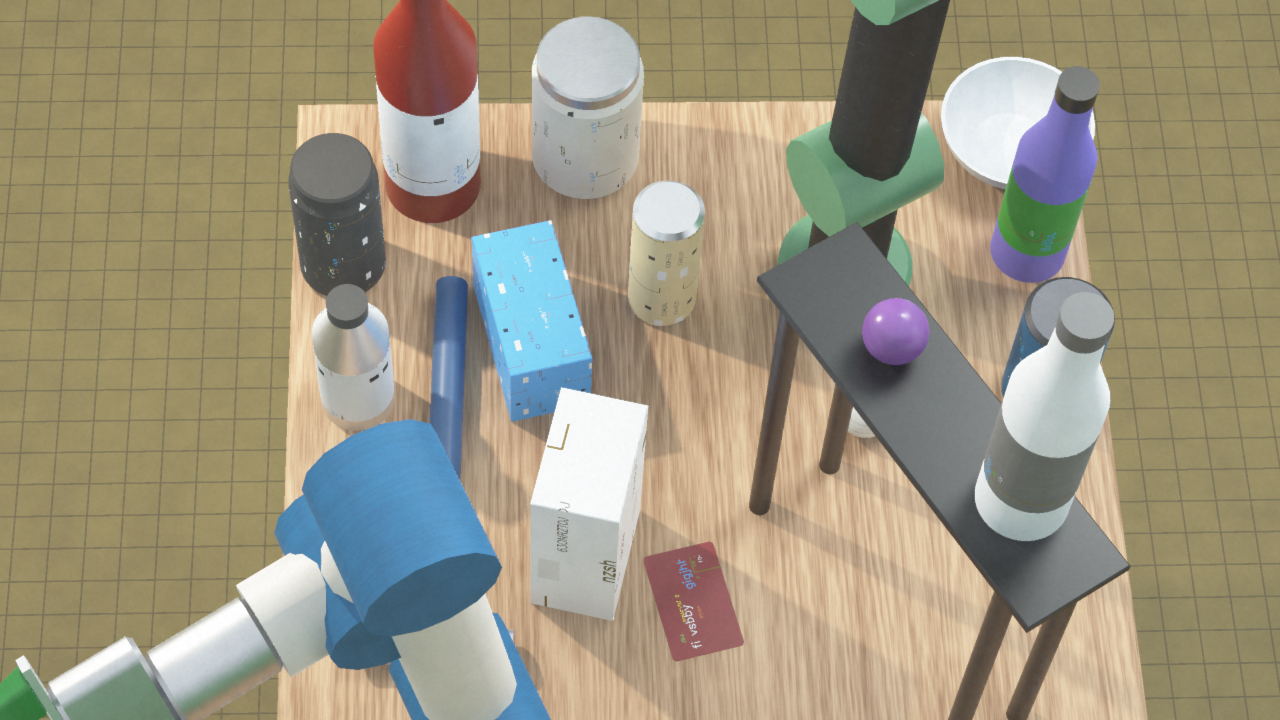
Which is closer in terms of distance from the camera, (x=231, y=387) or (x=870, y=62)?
(x=870, y=62)

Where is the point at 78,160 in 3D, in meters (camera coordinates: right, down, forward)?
(-0.634, -0.225, 3.101)

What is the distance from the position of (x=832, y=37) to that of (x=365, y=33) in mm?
545

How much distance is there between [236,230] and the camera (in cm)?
306.3

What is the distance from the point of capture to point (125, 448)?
2.928 meters

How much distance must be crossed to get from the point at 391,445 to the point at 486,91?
1719 millimetres

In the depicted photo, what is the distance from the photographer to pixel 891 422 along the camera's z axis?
175.1 cm

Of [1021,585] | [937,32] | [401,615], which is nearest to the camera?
[401,615]

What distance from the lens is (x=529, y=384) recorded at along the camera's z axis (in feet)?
6.683

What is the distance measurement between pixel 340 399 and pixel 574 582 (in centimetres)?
22.9

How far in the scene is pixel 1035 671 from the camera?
6.209 ft

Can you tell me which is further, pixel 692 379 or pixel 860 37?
pixel 692 379

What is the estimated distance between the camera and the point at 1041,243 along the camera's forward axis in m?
2.106

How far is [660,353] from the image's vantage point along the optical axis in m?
2.115

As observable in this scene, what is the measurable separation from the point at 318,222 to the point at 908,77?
1.521 ft

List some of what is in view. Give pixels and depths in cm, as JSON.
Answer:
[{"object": "bottle", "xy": [353, 360], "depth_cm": 198.3}]

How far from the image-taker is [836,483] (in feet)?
6.781

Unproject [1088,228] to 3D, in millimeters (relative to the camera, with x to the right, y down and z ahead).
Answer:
(507, -149, 3104)
